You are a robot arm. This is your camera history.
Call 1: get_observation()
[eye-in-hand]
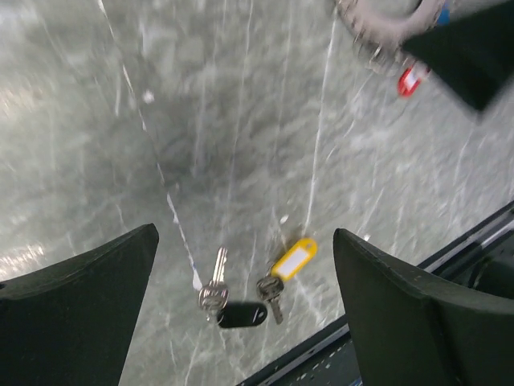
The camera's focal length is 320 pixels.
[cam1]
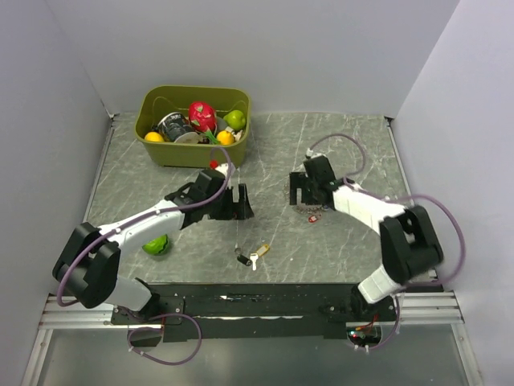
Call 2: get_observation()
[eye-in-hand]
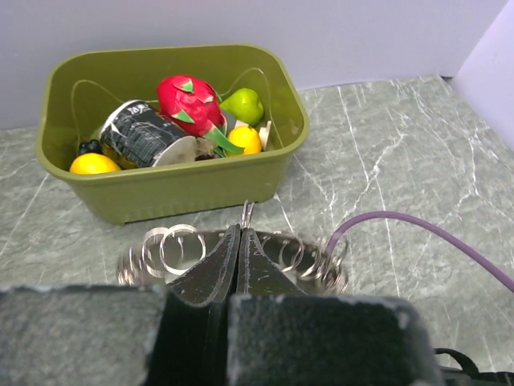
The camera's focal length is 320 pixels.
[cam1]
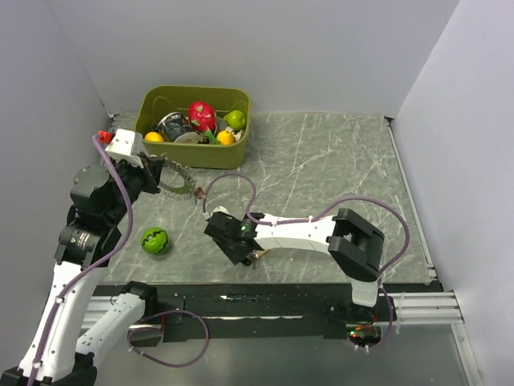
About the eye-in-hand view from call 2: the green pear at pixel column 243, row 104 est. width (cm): 7.4
